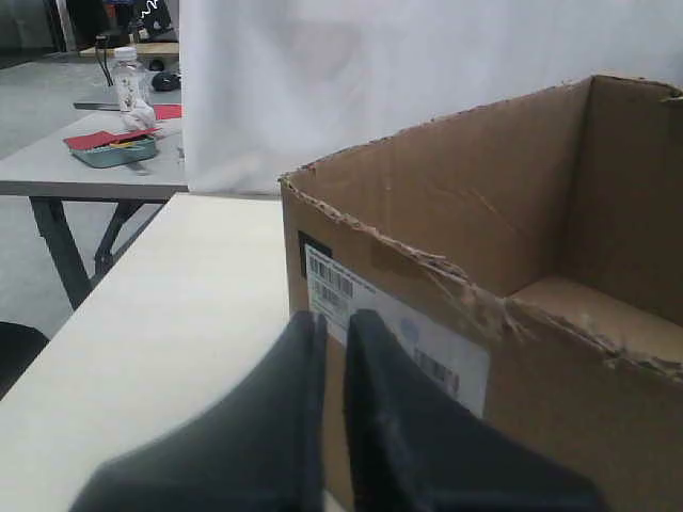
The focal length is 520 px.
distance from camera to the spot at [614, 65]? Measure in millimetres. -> From the viewpoint of this photo, the spot at [614, 65] is 598 mm away.
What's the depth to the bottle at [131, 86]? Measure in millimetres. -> Looking through the camera, the bottle at [131, 86] is about 1030 mm away.
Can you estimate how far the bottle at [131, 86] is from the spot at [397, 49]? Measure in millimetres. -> Taking depth into account, the spot at [397, 49] and the bottle at [131, 86] are 640 mm apart.
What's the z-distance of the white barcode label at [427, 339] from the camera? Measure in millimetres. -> The white barcode label at [427, 339] is at a depth of 186 mm.
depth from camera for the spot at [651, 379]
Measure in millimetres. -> The estimated depth of the spot at [651, 379] from the camera is 128 mm.
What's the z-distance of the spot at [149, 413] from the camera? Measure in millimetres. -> The spot at [149, 413] appears at a camera distance of 371 mm.
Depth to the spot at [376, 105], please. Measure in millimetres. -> Relative to the camera, the spot at [376, 105] sits at a depth of 630 mm.
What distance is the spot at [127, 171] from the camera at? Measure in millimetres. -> The distance from the camera to the spot at [127, 171] comes out to 800 mm.
